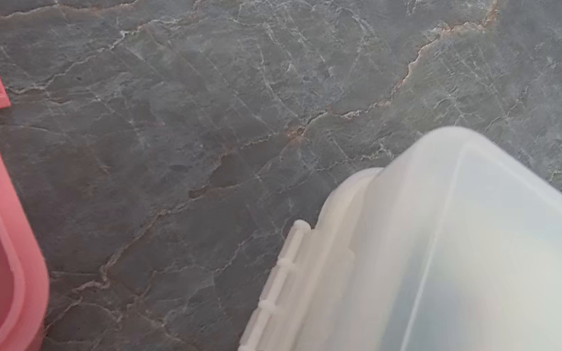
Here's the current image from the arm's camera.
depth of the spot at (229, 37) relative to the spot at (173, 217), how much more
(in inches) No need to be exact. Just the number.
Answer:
2
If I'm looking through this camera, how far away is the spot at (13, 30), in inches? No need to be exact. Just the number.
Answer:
10
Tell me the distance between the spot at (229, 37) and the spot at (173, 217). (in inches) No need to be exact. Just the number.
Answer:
4
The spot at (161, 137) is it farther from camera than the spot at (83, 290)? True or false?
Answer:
true
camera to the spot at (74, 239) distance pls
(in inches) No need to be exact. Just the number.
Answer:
8
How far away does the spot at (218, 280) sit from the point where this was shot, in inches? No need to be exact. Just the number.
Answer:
9
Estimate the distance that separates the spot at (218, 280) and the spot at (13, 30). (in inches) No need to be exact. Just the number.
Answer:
6
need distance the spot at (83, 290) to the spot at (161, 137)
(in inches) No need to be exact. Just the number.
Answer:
3
